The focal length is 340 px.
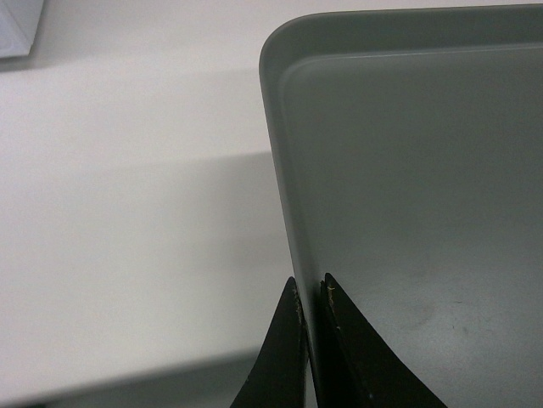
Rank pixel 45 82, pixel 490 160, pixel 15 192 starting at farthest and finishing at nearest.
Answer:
pixel 45 82, pixel 15 192, pixel 490 160

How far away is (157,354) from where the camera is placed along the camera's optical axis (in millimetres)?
177

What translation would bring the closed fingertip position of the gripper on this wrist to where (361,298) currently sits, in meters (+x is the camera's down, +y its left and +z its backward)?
(0.004, -0.017, -0.003)

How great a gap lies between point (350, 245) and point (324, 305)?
31mm

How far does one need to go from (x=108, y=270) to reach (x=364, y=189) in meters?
0.157

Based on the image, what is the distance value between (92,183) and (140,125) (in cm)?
5.7

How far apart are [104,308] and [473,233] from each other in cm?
18.4

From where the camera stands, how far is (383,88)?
0.154 meters

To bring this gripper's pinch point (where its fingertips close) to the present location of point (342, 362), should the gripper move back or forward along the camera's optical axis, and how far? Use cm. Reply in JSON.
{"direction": "back", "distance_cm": 2.7}

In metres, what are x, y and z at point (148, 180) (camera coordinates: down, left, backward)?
(-0.020, 0.086, -0.230)

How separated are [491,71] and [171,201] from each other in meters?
0.191

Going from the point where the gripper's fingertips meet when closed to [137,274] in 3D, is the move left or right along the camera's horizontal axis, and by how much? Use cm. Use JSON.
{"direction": "left", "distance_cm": 9.0}

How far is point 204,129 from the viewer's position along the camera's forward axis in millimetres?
253

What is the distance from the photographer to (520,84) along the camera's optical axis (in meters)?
0.158

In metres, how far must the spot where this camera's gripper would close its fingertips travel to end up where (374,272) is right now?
0.023

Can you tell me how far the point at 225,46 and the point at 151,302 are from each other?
9.26 inches

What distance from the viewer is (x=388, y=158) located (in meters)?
0.132

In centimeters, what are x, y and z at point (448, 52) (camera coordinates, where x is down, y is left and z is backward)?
(-7.7, -8.4, -16.6)

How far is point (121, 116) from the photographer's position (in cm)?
25.9

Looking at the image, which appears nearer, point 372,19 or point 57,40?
point 372,19

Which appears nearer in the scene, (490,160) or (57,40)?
(490,160)

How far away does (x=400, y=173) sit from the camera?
12.8 centimetres

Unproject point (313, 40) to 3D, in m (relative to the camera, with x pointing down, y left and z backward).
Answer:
(-0.075, -0.016, -0.151)

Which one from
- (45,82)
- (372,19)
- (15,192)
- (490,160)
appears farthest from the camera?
(45,82)

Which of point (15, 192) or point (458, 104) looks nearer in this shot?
point (458, 104)

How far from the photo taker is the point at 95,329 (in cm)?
18.3

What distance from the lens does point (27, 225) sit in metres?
0.210
